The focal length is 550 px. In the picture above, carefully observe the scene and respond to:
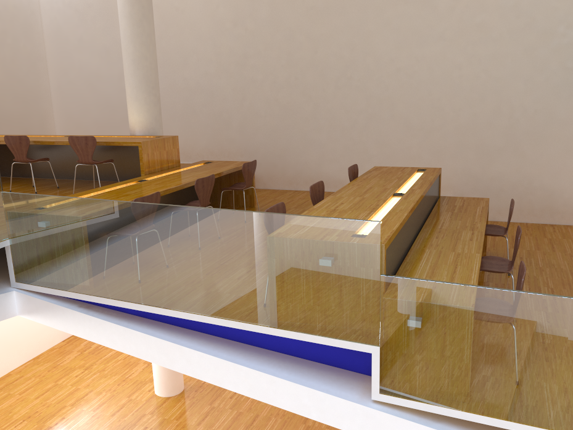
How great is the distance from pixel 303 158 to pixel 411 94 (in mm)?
1817

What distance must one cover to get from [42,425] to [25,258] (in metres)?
4.22

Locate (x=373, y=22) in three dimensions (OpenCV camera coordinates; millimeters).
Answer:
(1177, -2603, 7402)

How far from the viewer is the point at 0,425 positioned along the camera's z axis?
7660 mm

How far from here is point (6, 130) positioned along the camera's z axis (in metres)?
8.83

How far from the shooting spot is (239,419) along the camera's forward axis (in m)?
7.35

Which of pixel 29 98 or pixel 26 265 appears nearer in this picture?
pixel 26 265

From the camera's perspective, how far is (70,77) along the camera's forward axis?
9416mm

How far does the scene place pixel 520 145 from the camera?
7067 mm

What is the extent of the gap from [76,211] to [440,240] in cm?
285

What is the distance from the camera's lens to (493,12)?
684cm

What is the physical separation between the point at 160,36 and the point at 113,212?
17.9 feet

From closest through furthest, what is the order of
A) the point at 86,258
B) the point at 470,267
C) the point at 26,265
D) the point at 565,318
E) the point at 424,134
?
the point at 565,318 → the point at 470,267 → the point at 86,258 → the point at 26,265 → the point at 424,134

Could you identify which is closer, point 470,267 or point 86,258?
point 470,267

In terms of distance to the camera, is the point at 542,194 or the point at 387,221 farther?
the point at 542,194

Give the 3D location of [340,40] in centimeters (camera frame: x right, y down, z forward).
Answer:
(75, -243, 762)

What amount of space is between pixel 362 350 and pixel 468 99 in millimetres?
4906

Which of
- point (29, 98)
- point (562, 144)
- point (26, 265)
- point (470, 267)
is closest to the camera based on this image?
point (470, 267)

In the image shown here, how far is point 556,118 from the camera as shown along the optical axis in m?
6.85

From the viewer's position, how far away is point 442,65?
7199mm

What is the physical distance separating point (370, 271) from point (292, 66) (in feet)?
17.7

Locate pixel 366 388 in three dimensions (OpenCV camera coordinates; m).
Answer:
(0.51, 1.12, 3.52)

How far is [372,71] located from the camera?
297 inches
